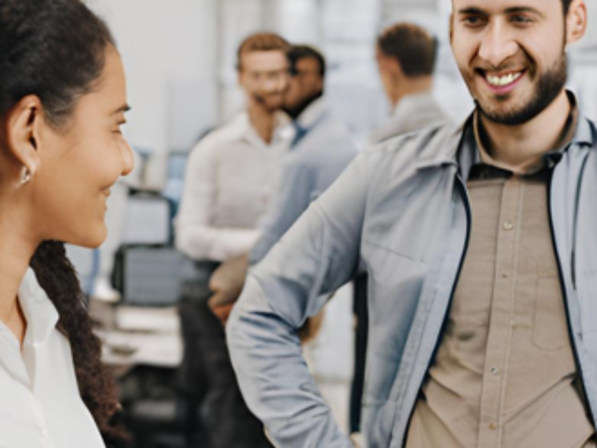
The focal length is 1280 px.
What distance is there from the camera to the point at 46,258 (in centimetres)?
153

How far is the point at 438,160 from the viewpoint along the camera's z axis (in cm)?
198

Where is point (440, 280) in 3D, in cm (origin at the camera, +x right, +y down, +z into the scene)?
(21, 8, 191)

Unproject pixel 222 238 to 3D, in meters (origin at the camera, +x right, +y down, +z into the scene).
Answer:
(-0.29, 0.06, 5.10)

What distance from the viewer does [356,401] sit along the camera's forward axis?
448 centimetres

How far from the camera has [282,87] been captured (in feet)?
16.7

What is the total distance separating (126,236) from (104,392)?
4812 mm

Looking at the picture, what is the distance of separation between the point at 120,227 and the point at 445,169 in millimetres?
4633

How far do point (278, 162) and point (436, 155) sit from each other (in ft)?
10.5

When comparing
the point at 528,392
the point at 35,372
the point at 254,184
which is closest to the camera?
the point at 35,372

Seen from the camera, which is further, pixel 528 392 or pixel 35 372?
pixel 528 392

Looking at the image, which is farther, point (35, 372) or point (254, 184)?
point (254, 184)

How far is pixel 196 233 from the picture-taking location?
16.9 ft

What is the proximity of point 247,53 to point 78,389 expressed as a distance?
382cm

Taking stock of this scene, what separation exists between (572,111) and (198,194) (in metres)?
3.33

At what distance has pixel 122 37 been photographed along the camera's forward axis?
9315mm

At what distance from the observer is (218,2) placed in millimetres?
16631

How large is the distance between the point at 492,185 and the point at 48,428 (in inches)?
35.0

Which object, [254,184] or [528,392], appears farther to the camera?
[254,184]

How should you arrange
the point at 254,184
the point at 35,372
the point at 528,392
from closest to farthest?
1. the point at 35,372
2. the point at 528,392
3. the point at 254,184

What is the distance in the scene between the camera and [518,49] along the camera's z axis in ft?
6.21

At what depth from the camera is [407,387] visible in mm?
1934

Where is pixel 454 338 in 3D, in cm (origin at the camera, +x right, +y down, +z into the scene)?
(24, 17, 192)
